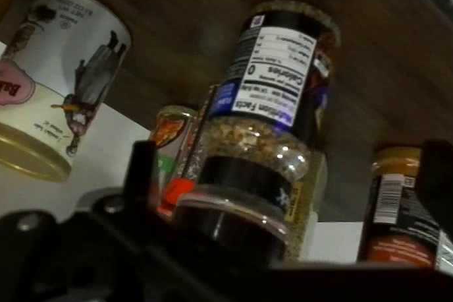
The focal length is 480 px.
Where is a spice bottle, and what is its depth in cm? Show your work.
Pixel: (269, 103)
Edge pixels: (211, 106), (313, 140)
Size in pixels = √((313 − 211)² + (140 − 106)²) = 108 px
Actual size ≈ 4.9 cm
Distance from the camera = focal length × actual size / size in pixels = 480 × 4.9 / 108 = 21.8 cm
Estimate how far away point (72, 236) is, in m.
0.113
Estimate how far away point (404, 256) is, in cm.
29.0
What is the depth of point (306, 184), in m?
0.354
